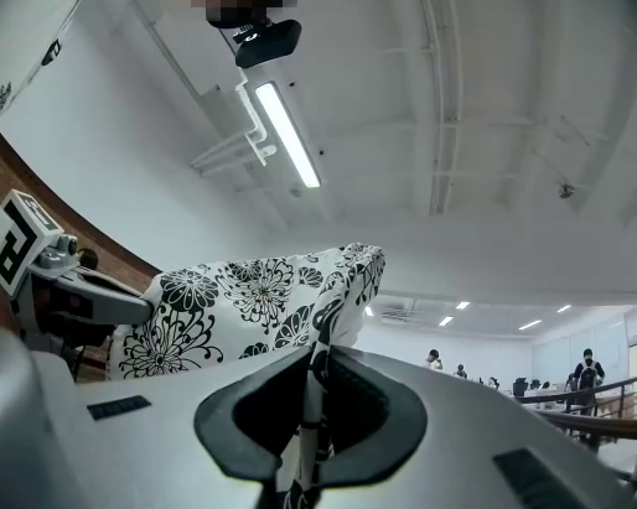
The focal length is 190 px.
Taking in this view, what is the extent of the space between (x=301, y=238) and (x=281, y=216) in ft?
2.555

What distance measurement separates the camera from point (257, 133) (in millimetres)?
2531

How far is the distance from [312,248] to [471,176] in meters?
3.660

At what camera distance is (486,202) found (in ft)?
10.282

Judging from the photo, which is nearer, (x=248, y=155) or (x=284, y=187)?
(x=248, y=155)

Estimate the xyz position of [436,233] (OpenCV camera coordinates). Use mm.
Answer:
(2537, -449, 3581)

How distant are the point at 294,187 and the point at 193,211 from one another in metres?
1.978

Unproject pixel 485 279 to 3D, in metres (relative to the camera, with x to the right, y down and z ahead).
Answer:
(3.350, 0.504, 2.986)

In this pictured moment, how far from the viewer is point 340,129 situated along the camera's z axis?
2640 millimetres

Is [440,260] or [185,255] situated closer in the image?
[185,255]

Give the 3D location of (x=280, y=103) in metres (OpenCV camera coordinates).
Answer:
(-0.466, -1.876, 1.898)

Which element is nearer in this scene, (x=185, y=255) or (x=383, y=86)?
(x=383, y=86)

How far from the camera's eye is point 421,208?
3.476 m

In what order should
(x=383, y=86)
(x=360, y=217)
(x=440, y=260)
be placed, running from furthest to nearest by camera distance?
(x=360, y=217)
(x=440, y=260)
(x=383, y=86)

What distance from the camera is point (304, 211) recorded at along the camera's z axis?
436.4 centimetres

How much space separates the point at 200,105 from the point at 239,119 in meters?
0.703

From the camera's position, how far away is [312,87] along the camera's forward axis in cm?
230.7

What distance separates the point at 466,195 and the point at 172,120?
227.24 inches

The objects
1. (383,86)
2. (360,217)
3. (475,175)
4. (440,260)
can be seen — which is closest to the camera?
(383,86)

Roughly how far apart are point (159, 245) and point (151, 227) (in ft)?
0.969

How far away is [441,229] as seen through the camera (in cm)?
356.4

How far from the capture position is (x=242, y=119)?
2509 mm

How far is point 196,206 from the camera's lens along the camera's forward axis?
118.77 inches
